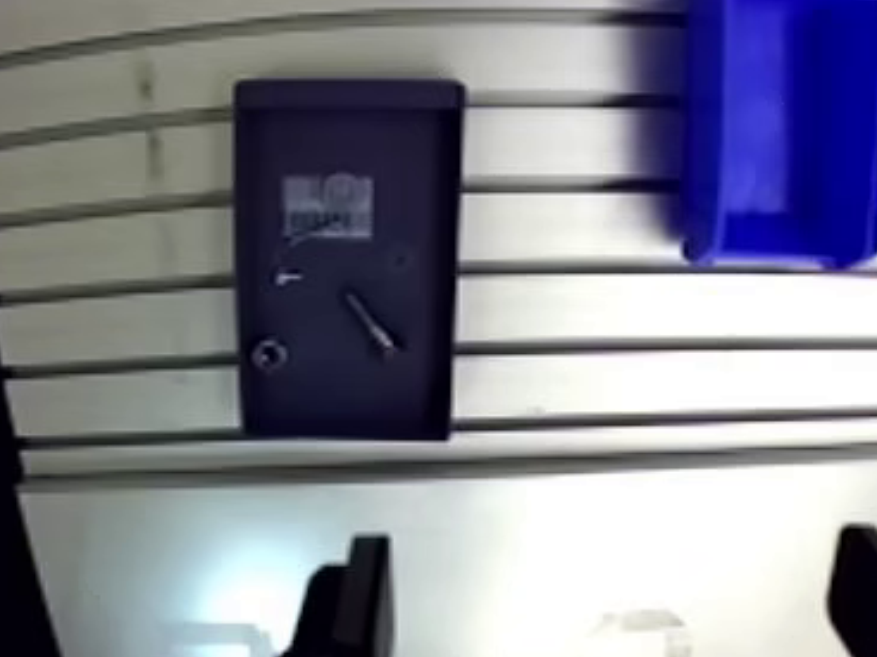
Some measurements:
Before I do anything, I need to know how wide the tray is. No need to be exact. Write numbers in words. Thirteen centimetres
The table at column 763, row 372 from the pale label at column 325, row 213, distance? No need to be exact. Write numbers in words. Twenty-nine centimetres
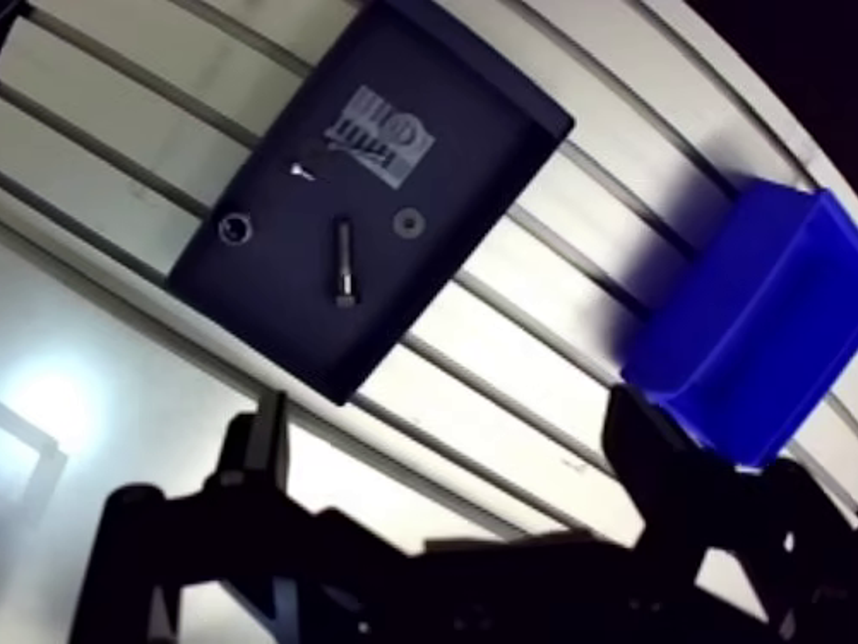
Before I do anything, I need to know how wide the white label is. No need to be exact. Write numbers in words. Four centimetres
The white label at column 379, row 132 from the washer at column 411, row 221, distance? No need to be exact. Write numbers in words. Five centimetres
